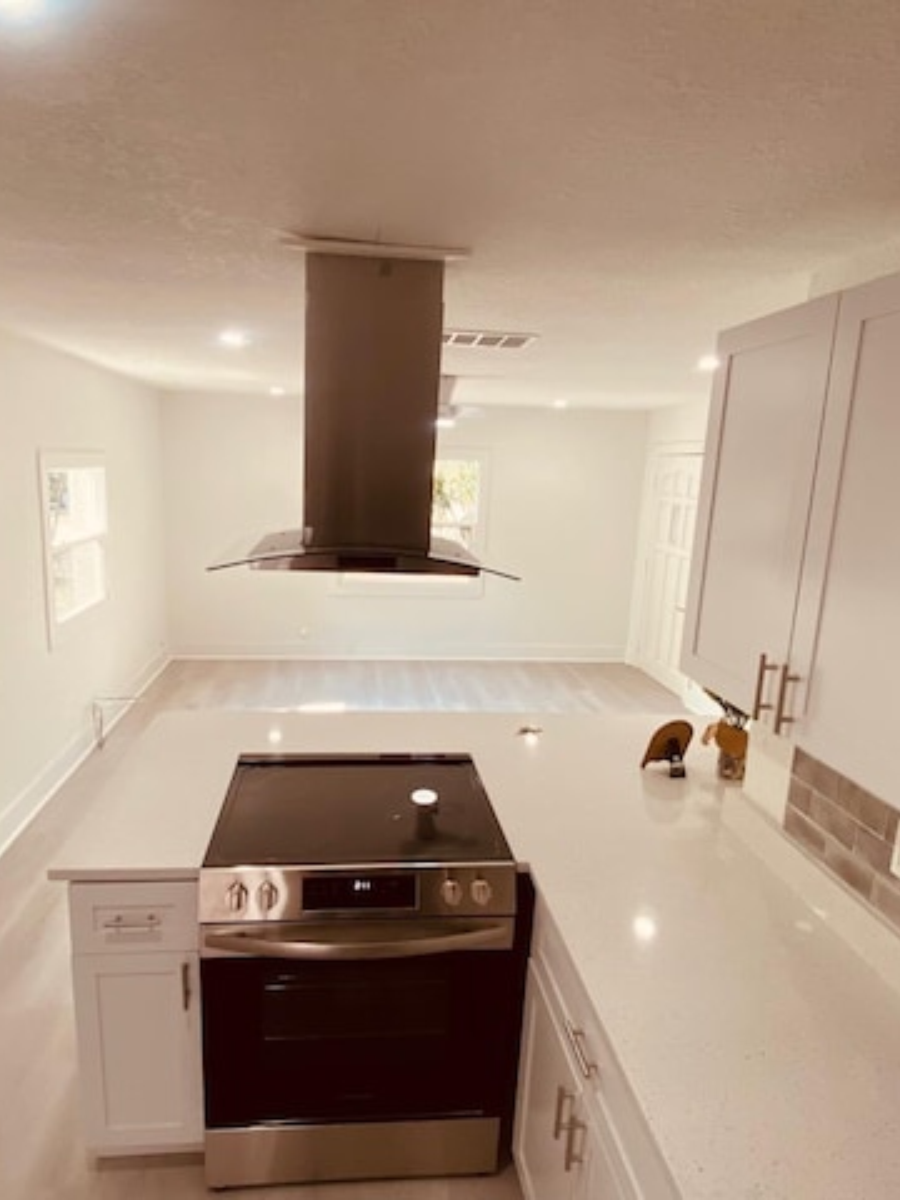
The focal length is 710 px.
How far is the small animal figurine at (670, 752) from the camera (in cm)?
229.1
